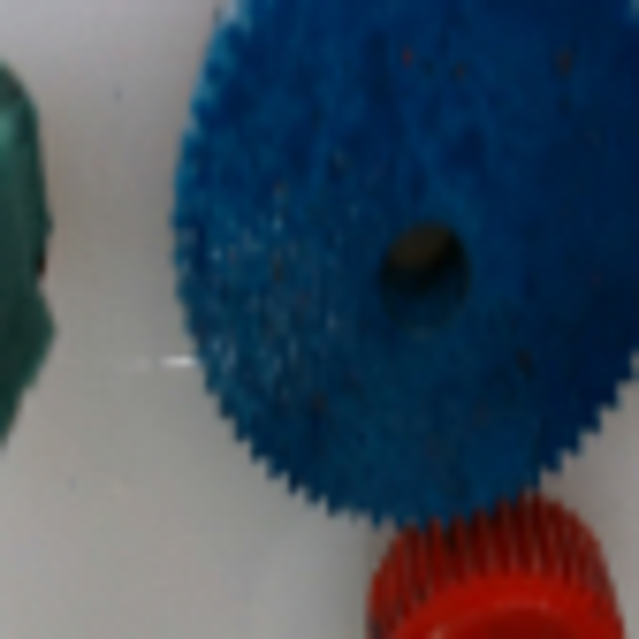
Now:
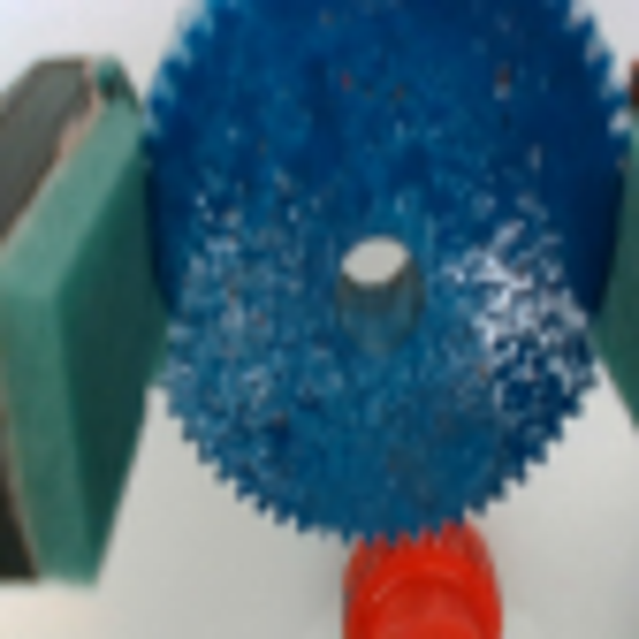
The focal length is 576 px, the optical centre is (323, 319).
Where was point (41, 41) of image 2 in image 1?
out of view
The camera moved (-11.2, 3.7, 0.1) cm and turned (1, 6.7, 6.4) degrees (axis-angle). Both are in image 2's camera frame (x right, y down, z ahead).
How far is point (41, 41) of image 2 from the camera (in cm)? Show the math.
Match in image 1: out of view, so can't triangulate
Depth: about 29.7 cm
